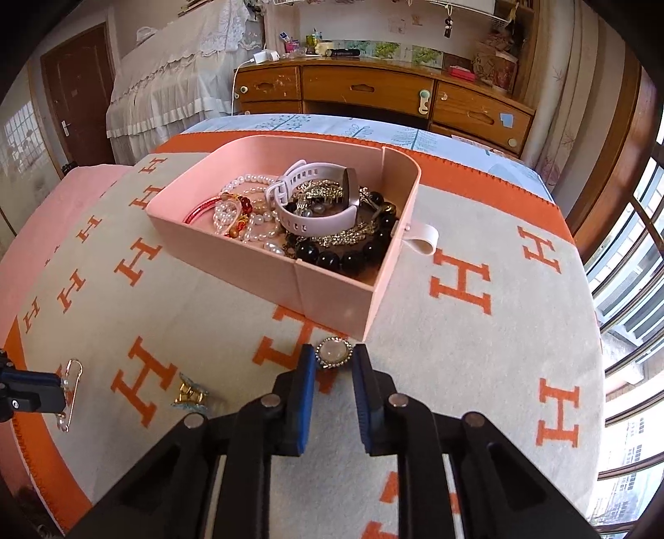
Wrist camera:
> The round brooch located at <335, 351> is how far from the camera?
The distance between the lens and the round brooch located at <335, 351> is 5.0 in.
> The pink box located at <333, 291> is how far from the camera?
The distance between the lens and the pink box located at <333, 291> is 4.3 in.
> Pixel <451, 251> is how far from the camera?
The distance between the lens and pixel <451, 251> is 6.9 in.
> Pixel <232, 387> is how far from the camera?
The distance between the lens and pixel <232, 387> is 4.8 in.
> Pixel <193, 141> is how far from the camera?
The distance between the lens and pixel <193, 141> is 13.2 in.
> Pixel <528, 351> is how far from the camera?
The distance between the lens and pixel <528, 351> is 4.9 in.
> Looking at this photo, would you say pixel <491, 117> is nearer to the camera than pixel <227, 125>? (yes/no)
No.
